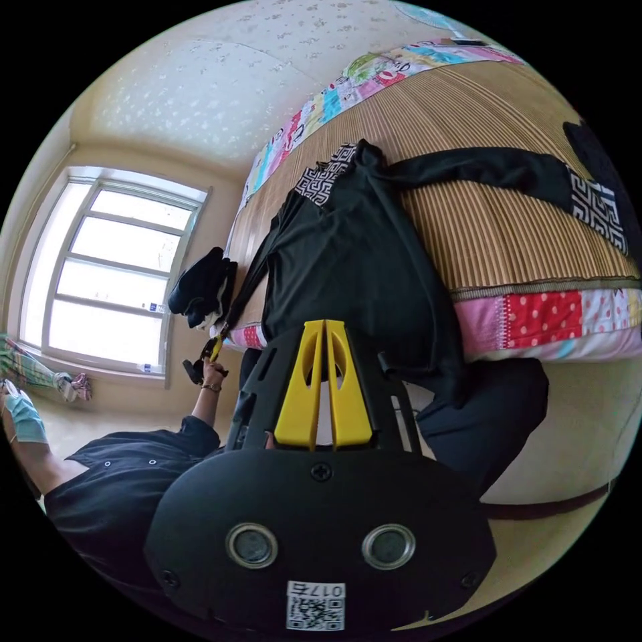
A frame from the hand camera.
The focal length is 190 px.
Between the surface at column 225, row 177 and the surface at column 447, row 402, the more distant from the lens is the surface at column 225, row 177.
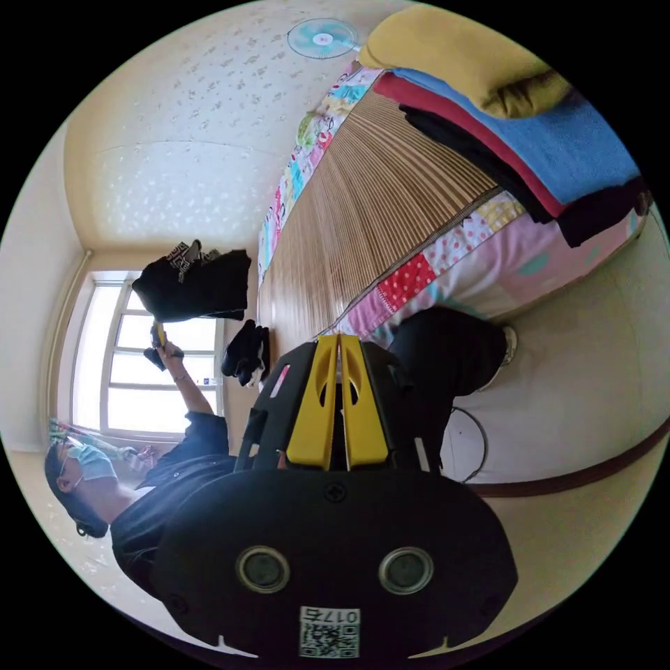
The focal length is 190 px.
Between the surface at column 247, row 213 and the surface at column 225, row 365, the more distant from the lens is the surface at column 247, row 213.
